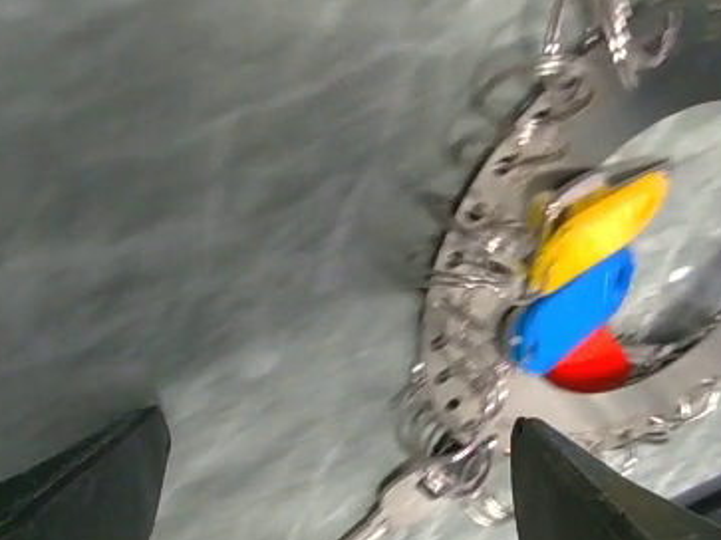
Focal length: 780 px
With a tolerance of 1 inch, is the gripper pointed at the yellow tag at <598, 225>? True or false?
false
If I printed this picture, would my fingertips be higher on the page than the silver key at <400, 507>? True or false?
True.
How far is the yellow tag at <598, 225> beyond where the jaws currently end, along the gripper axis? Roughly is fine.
The yellow tag at <598, 225>: 2 inches.
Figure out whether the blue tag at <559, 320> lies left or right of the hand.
Going by the photo, right.
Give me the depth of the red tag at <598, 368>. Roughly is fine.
The camera is 9 inches from the red tag at <598, 368>.
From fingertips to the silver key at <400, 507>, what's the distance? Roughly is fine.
3 inches in a straight line.
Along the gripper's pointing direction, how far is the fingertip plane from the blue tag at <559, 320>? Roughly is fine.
About 2 inches, forward only.
